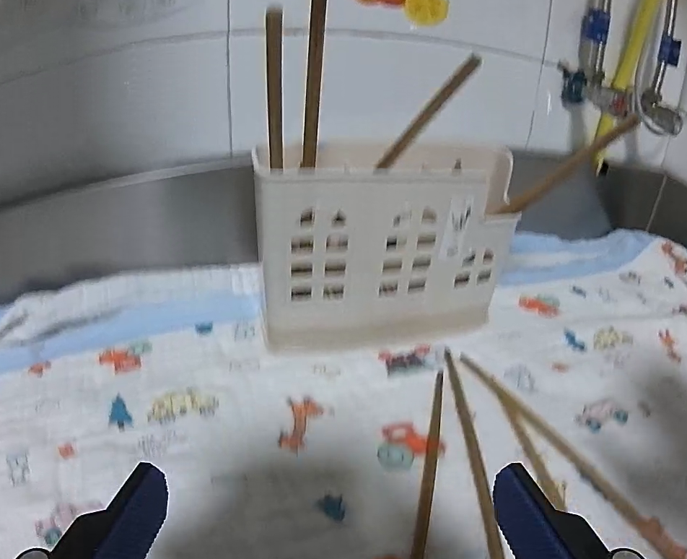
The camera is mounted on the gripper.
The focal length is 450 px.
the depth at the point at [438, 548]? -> That's 20.5 cm.
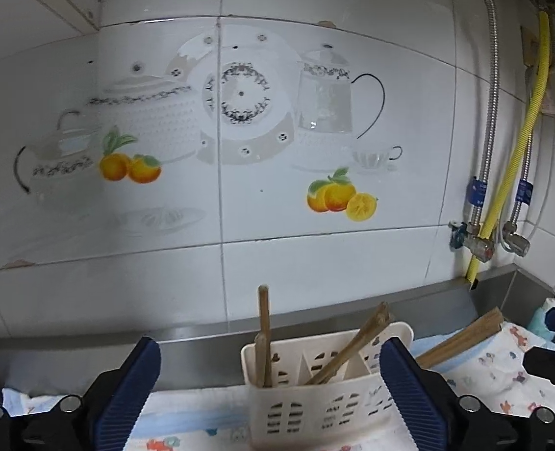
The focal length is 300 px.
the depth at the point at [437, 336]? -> That's 49.0 cm.
